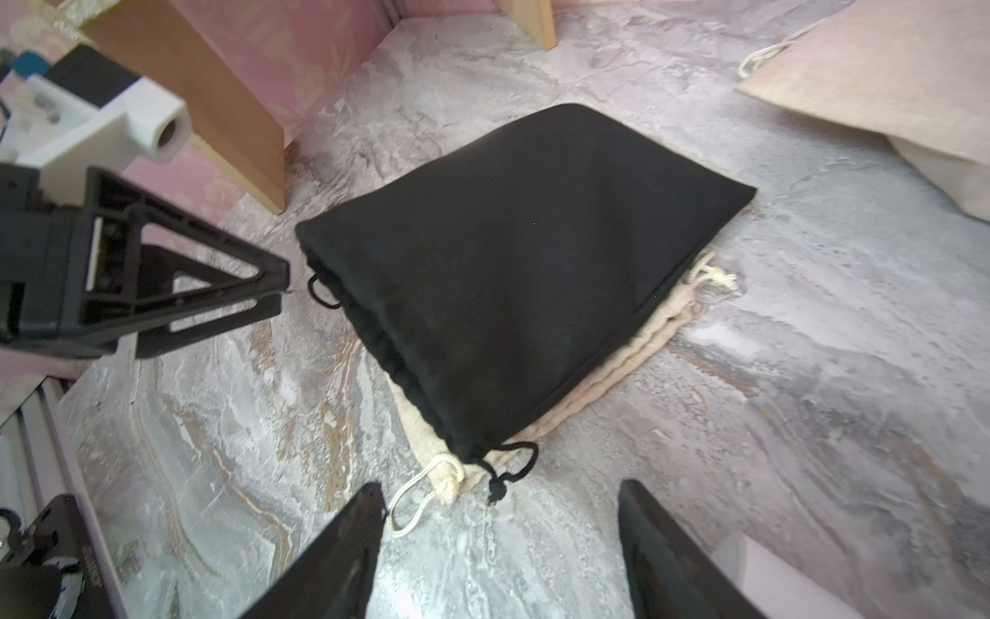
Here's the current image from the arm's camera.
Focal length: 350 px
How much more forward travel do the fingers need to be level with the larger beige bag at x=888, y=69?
about 16.9 centimetres
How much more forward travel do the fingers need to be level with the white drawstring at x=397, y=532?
about 7.6 centimetres
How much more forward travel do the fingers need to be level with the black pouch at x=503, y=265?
about 13.6 centimetres
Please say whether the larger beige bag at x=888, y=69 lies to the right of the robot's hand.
yes
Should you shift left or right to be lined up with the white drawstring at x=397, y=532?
left
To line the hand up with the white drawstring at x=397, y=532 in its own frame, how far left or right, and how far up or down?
left: 6.5 centimetres, down: 13.5 centimetres
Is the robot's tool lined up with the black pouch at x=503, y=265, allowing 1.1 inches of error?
yes
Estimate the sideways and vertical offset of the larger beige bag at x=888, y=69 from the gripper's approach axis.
right: 22.0 centimetres, up: 11.1 centimetres
